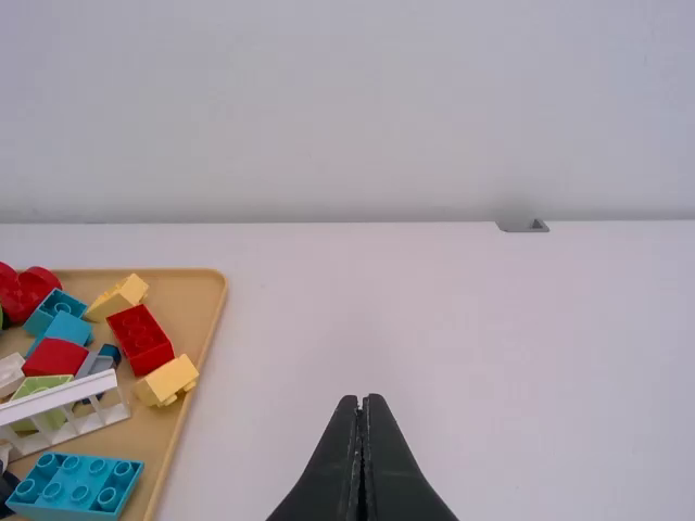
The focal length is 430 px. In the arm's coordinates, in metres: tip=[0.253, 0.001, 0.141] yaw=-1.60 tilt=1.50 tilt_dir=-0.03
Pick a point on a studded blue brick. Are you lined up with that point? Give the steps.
Studded blue brick: at (68, 487)
Spot straight below the gripper: below the image
Error right in the image ~ -0.165 m
Error up in the image ~ 0.079 m
Image right, in the arm's axes = (cos(yaw), sin(yaw)) = (cos(-1.60), sin(-1.60)) = (-0.029, -1.000)
Image up, in the arm's axes = (-sin(yaw), cos(yaw)) = (1.000, -0.029)
Move = error right * image right + error up * image up = -0.165 * (-0.029, -1.000) + 0.079 * (1.000, -0.029) = (0.084, 0.163) m
Target = tip + move = (0.253, 0.001) + (0.084, 0.163) = (0.337, 0.164) m
Distance to move = sqrt(0.084**2 + 0.163**2) = 0.183 m
Lined up (within 0.02 m)? 0.183 >= 0.02, so no
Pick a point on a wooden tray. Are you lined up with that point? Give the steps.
Wooden tray: at (185, 299)
Spot straight below the gripper: below the image
Error right in the image ~ -0.171 m
Error up in the image ~ 0.280 m
Image right, in the arm's axes = (cos(yaw), sin(yaw)) = (cos(-1.60), sin(-1.60)) = (-0.029, -1.000)
Image up, in the arm's axes = (-sin(yaw), cos(yaw)) = (1.000, -0.029)
Move = error right * image right + error up * image up = -0.171 * (-0.029, -1.000) + 0.280 * (1.000, -0.029) = (0.285, 0.163) m
Target = tip + move = (0.253, 0.001) + (0.285, 0.163) = (0.538, 0.164) m
Distance to move = sqrt(0.285**2 + 0.163**2) = 0.328 m
Lined up (within 0.02 m)? 0.328 >= 0.02, so no
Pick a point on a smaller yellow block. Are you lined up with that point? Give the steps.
Smaller yellow block: at (158, 390)
Spot straight below the gripper: below the image
Error right in the image ~ -0.135 m
Error up in the image ~ 0.139 m
Image right, in the arm's axes = (cos(yaw), sin(yaw)) = (cos(-1.60), sin(-1.60)) = (-0.029, -1.000)
Image up, in the arm's axes = (-sin(yaw), cos(yaw)) = (1.000, -0.029)
Move = error right * image right + error up * image up = -0.135 * (-0.029, -1.000) + 0.139 * (1.000, -0.029) = (0.143, 0.131) m
Target = tip + move = (0.253, 0.001) + (0.143, 0.131) = (0.396, 0.132) m
Distance to move = sqrt(0.143**2 + 0.131**2) = 0.194 m
Lined up (within 0.02 m)? 0.194 >= 0.02, so no
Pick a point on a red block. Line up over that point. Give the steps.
Red block: at (146, 346)
Spot straight below the gripper: below the image
Error right in the image ~ -0.167 m
Error up in the image ~ 0.189 m
Image right, in the arm's axes = (cos(yaw), sin(yaw)) = (cos(-1.60), sin(-1.60)) = (-0.029, -1.000)
Image up, in the arm's axes = (-sin(yaw), cos(yaw)) = (1.000, -0.029)
Move = error right * image right + error up * image up = -0.167 * (-0.029, -1.000) + 0.189 * (1.000, -0.029) = (0.194, 0.162) m
Target = tip + move = (0.253, 0.001) + (0.194, 0.162) = (0.447, 0.163) m
Distance to move = sqrt(0.194**2 + 0.162**2) = 0.253 m
Lined up before the move (within 0.02 m)? 0.253 >= 0.02, so no
